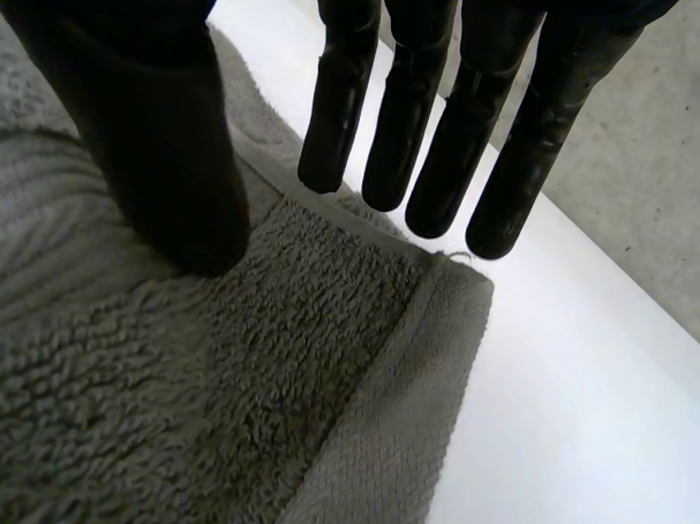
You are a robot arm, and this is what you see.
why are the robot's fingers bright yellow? they're not yellow, they're black.
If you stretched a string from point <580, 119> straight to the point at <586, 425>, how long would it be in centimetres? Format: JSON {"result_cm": 35.9}
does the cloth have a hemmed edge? yes, there's a flat woven band along its edge.
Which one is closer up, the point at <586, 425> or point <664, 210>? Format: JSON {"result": "point at <586, 425>"}
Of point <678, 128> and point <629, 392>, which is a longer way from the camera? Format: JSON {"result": "point <678, 128>"}
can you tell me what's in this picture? a black robot hand is held over a grey towel lying on a white surface, with a speckled grey floor off to the side.
